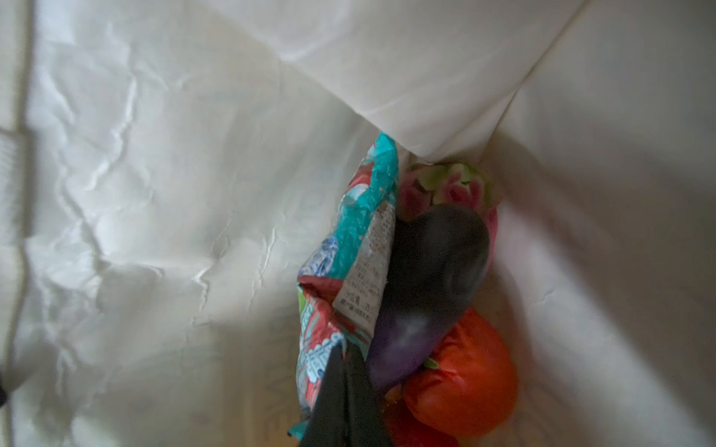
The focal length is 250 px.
Kindly provide the distance between the surface at [386, 191] and the surface at [569, 330]. Measure in inches. A rough figure will do. Answer in JSON.
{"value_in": 5}

Can you see whether the surface at [68, 228] or the surface at [583, 349] is farther from the camera? Answer in JSON.
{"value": "surface at [583, 349]"}

Tell me the distance from the viewpoint to the surface at [370, 206]. Measure in inches. A rough figure will do. Answer in JSON.
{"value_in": 4}

Please compare the surface at [76, 94] and the surface at [370, 309] and say which is nearer to the camera. Answer in JSON.
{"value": "surface at [76, 94]"}

the depth at the surface at [569, 330]? Measure in inches. A rough figure will do. Answer in JSON.
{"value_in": 5}

From this vantage point, how far off is the surface at [386, 191]? Measure in inches. A rough figure will do. Answer in JSON.
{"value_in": 5}

